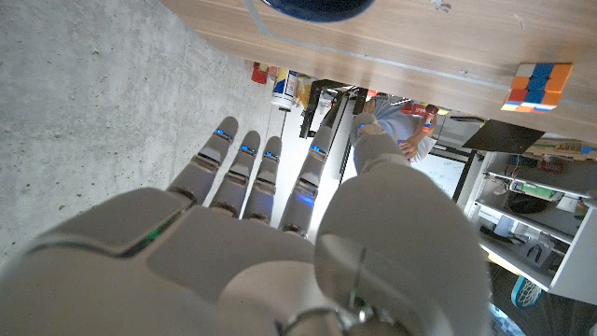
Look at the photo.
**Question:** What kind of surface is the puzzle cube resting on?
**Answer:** A light wood-look tabletop.

**Question:** Which is the more faraway one, the point at (493, 75) or the cube at (539, 83)?
**Answer:** point at (493, 75)

**Question:** Estimate depth: the point at (493, 156). In metres, please. A rough figure will do.
**Answer:** 2.11

**Question:** Is the point at (306, 70) further back in the scene than the point at (71, 204)?
**Answer:** Yes.

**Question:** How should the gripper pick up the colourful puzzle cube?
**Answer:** Grip opposite sides gently, without twisting its layers.

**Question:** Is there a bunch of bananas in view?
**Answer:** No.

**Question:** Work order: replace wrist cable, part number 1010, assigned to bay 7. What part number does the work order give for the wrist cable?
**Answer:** 1010

